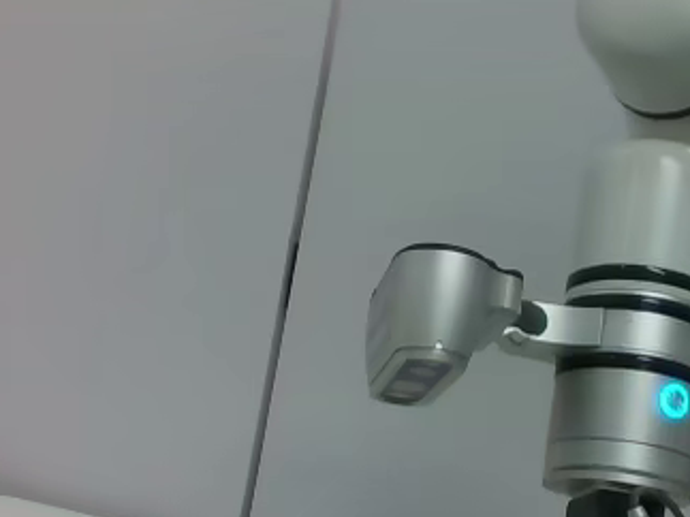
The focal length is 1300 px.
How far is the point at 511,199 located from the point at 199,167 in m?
0.200

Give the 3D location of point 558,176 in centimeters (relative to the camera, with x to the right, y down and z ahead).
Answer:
(12.9, -5.0, 79.0)

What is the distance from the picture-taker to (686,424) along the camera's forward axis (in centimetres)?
47.8

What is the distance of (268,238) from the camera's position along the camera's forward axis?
2.734 ft

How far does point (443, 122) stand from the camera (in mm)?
804

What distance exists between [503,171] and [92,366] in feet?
0.977

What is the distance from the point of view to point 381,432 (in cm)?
82.4

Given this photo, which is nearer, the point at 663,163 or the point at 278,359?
the point at 663,163

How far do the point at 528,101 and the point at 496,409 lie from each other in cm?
19.0

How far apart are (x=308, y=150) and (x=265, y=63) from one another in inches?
2.35

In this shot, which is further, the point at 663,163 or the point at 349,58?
the point at 349,58

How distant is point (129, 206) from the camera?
852 mm

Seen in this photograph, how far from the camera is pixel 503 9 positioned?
791 millimetres

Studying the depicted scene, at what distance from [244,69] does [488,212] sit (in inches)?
6.96

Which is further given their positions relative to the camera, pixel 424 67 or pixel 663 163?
pixel 424 67

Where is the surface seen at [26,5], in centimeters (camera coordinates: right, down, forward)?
(-20.1, -15.9, 85.9)

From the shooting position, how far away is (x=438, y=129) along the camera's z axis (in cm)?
80.5

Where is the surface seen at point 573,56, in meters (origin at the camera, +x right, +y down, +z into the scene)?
(0.136, -0.120, 0.783)

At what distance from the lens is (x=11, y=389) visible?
34.56 inches

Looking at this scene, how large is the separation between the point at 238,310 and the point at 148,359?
0.229ft

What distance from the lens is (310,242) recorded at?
0.828 meters
